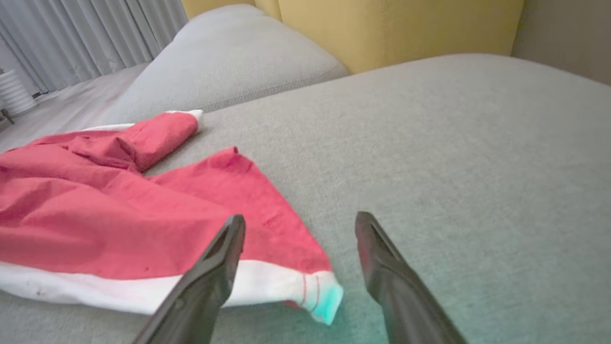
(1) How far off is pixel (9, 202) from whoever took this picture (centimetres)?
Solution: 18.1
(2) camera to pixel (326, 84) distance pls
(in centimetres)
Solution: 39.0
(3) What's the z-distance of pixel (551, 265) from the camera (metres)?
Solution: 0.128
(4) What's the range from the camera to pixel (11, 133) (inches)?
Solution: 80.1
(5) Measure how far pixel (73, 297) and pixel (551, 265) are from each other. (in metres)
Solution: 0.251
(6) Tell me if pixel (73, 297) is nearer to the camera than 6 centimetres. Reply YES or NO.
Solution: NO.
